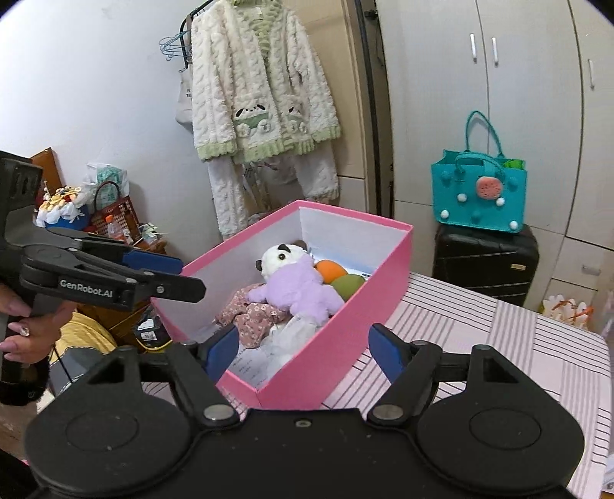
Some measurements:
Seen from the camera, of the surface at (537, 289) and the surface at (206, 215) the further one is the surface at (206, 215).
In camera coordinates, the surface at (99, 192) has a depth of 983 mm.
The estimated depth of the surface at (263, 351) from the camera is 355 mm.
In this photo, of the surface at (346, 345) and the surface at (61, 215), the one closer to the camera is the surface at (346, 345).
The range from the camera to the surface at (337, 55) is 935 mm.
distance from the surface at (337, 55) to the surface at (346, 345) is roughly 1152 mm
